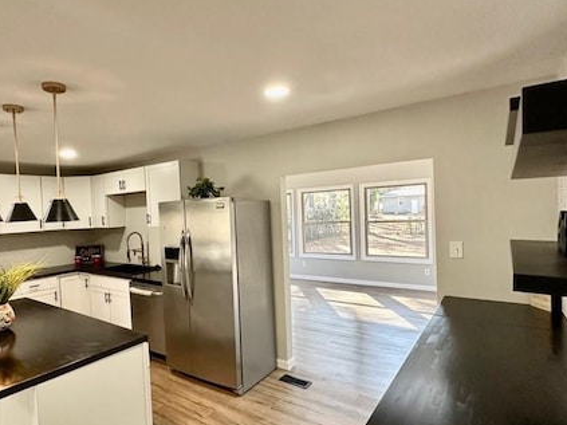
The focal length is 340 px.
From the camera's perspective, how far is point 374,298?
6401 mm

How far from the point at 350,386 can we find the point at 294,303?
287 centimetres

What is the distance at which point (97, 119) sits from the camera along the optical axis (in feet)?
7.77

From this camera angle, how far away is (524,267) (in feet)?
3.49

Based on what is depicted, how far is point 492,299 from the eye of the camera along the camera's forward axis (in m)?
2.59

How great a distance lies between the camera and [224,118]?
2680 mm

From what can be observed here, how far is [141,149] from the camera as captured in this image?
3.62 m

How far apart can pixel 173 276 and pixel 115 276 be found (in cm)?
110

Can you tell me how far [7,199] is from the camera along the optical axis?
11.8 feet

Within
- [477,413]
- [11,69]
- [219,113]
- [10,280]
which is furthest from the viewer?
[219,113]

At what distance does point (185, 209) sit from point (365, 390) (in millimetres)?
2287

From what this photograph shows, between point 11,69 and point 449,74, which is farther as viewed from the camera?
point 449,74

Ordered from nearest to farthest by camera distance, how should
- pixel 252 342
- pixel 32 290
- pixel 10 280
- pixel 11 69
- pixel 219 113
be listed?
pixel 11 69
pixel 10 280
pixel 219 113
pixel 252 342
pixel 32 290

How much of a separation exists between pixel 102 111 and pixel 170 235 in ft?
4.52

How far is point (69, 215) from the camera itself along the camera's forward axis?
182 centimetres

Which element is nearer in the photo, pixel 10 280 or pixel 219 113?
pixel 10 280

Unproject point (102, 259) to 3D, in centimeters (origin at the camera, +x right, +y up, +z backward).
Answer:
(-277, -72, -472)

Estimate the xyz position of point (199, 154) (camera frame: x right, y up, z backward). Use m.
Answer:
(-1.01, 0.66, -3.81)

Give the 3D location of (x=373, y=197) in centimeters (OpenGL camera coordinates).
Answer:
(178, 30, -752)

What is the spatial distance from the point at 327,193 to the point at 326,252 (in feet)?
4.45

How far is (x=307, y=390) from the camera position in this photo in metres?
3.05

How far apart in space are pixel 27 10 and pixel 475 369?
215cm
